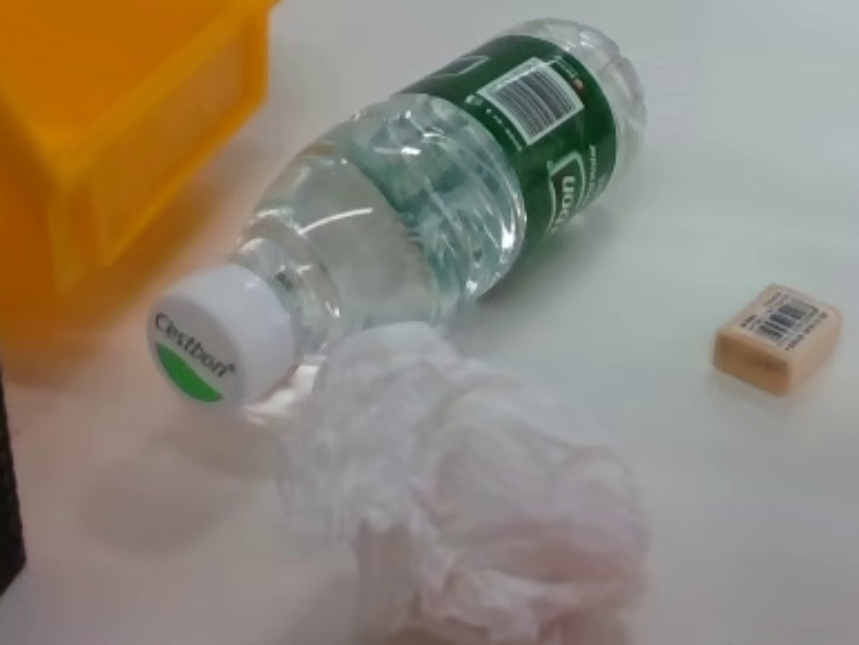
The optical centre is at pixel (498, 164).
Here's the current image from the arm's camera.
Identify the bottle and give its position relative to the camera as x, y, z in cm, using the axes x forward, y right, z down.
(33.8, -2.2, 1.1)
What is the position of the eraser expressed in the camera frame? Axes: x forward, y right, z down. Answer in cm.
(35.3, 7.4, 4.5)
